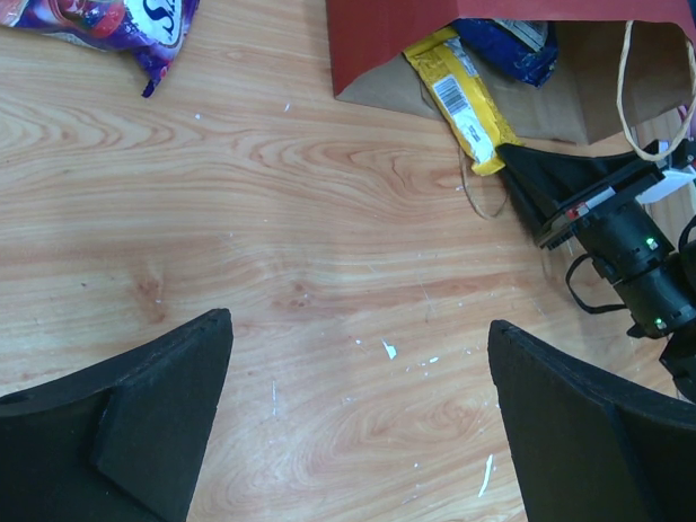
Which would the camera see as farther away: point [468, 424] or point [129, 194]? Answer: It's point [468, 424].
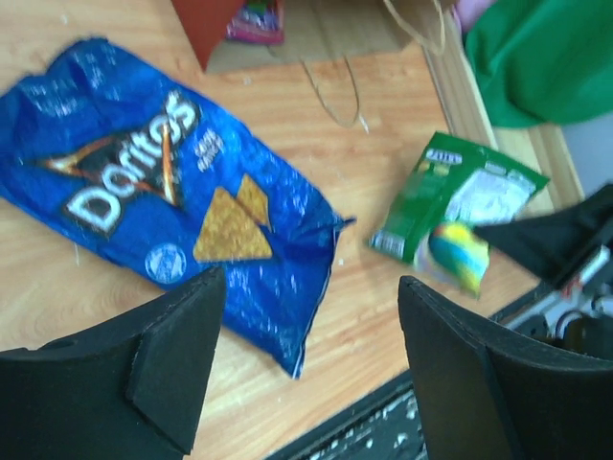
Which would the camera see as farther away: point [182, 421] or point [81, 420]? Answer: It's point [182, 421].
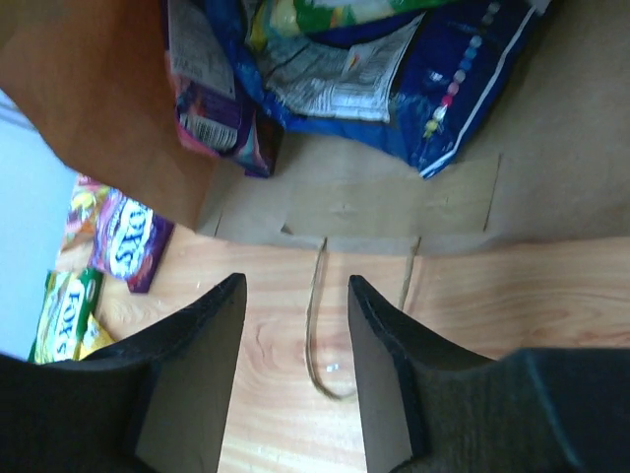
Which would the camera see as farther away: point [36, 393] or point [80, 89]? Answer: It's point [80, 89].
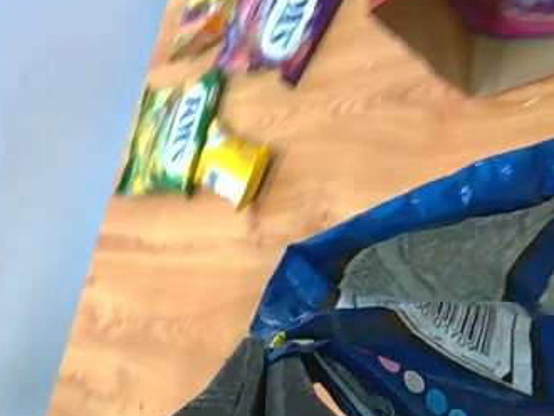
Which would the camera see as farther away: point [39, 406] or point [308, 175]? Answer: It's point [39, 406].
